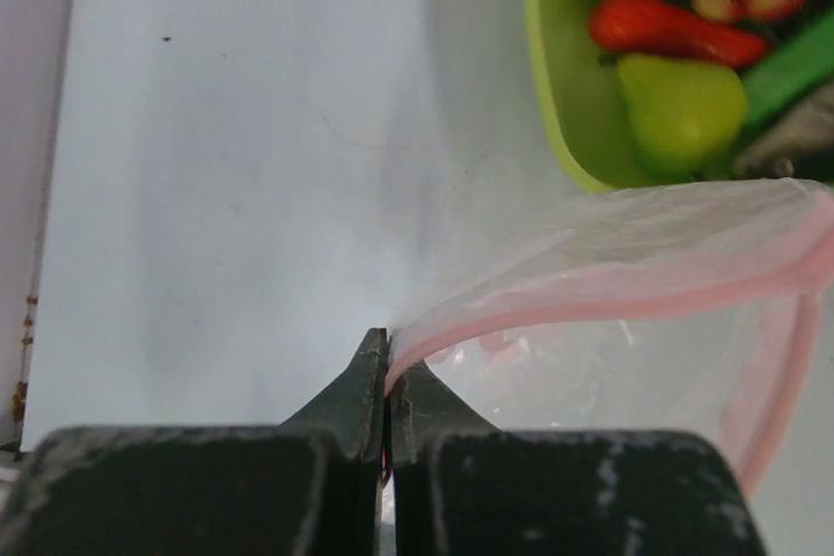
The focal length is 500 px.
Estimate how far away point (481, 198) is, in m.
0.393
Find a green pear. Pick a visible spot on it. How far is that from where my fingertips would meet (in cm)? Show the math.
Where the fingertips would meet: pixel (390, 342), depth ≈ 14.9 cm
Green pear: pixel (683, 95), depth ≈ 32.8 cm
Ahead = object depth − fingertip depth = 32.8 − 14.9 = 17.9 cm
Right of the fingertips ≈ 19.2 cm
Down from the fingertips ≈ -14.0 cm
Total distance = √(ahead² + right² + down²) = √(17.9² + 19.2² + (-14.0)²) = 29.7 cm
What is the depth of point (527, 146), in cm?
38.9
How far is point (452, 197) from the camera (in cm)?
39.5
